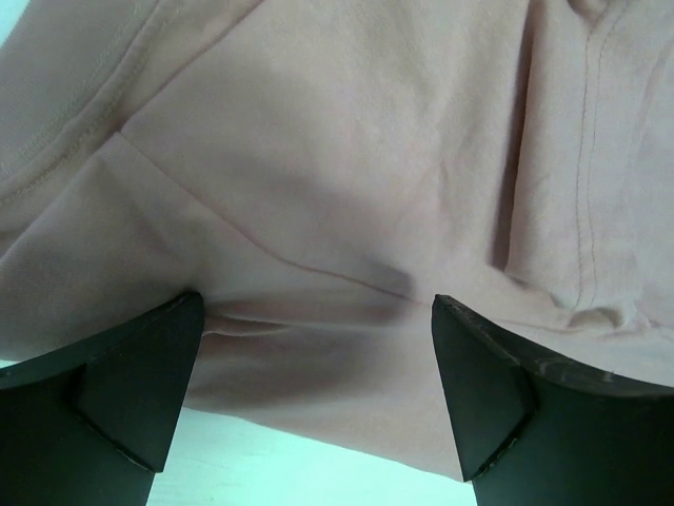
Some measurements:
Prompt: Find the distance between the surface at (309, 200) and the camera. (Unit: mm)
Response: 142 millimeters

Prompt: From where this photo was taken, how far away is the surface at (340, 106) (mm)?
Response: 135 millimeters

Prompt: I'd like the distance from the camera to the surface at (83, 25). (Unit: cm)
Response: 10.7 centimeters

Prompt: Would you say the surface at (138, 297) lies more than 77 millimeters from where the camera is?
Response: yes

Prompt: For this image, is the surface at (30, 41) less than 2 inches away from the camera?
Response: no

